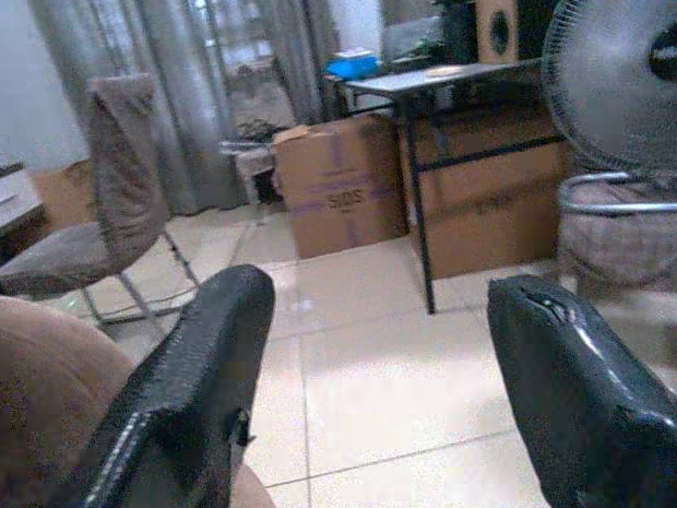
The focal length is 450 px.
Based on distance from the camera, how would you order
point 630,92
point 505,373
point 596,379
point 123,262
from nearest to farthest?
1. point 596,379
2. point 505,373
3. point 630,92
4. point 123,262

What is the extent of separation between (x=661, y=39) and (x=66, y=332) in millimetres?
1003

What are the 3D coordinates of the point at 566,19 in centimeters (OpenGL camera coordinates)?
(43.2, 44.6, -83.4)

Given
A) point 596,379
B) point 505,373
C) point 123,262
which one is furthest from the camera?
point 123,262

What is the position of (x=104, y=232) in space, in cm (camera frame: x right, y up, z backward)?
(-62.0, 5.7, -118.2)

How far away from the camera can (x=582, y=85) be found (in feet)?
2.756

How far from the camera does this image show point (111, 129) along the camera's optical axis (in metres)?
1.104

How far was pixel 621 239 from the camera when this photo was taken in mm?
793

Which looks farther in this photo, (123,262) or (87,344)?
(123,262)

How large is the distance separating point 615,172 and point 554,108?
0.236 meters

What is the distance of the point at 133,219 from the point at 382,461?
35.86 inches

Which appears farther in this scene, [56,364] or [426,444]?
[426,444]

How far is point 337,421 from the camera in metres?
1.040

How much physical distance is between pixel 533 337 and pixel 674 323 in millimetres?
1315

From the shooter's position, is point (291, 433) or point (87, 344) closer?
point (87, 344)

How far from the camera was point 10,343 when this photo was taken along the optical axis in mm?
489

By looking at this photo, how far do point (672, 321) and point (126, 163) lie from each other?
146.6cm

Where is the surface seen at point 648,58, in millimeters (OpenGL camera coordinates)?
(530, 335, -751)

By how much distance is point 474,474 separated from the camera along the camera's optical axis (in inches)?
33.51

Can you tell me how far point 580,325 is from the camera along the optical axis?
7.1cm

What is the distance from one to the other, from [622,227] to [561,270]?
0.135 m

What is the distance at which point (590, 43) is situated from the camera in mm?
809

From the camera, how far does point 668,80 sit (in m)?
0.744
